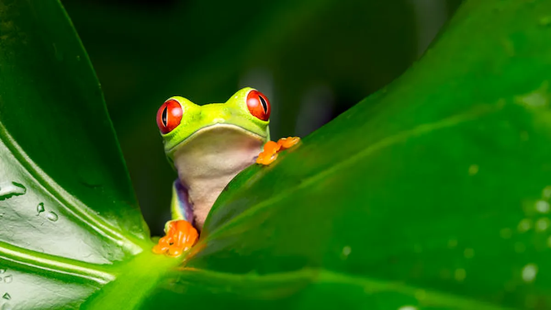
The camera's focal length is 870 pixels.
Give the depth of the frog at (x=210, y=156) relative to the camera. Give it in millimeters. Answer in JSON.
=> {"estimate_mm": 154}
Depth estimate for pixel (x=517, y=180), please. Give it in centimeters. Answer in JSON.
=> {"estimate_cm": 9.5}
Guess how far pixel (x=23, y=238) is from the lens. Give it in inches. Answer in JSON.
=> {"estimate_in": 5.2}
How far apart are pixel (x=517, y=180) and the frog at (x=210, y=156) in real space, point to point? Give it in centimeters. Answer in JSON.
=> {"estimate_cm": 7.0}
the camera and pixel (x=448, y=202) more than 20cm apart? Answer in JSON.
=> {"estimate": false}
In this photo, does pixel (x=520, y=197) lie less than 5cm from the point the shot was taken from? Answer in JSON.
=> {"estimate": false}
